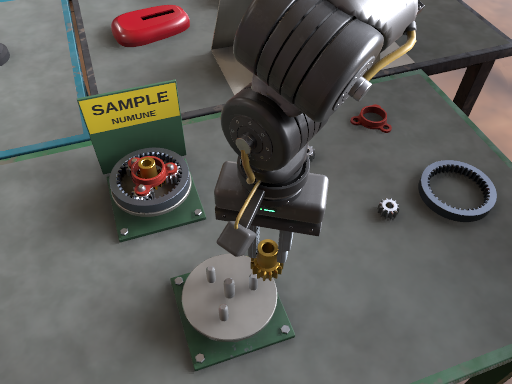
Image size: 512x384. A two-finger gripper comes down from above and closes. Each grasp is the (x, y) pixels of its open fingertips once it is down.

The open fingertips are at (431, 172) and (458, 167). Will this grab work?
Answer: No

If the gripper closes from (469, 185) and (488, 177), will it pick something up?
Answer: Yes

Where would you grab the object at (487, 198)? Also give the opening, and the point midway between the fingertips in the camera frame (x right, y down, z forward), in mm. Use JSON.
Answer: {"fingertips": [[415, 174], [436, 183]], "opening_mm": 38, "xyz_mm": [298, -23, 810]}

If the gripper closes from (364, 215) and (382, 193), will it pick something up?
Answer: No

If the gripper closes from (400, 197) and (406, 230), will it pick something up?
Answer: No

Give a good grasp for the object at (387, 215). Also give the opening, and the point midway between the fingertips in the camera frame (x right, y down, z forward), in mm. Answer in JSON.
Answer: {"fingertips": [[371, 205], [403, 217]], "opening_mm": 54, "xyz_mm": [217, 32, 762]}

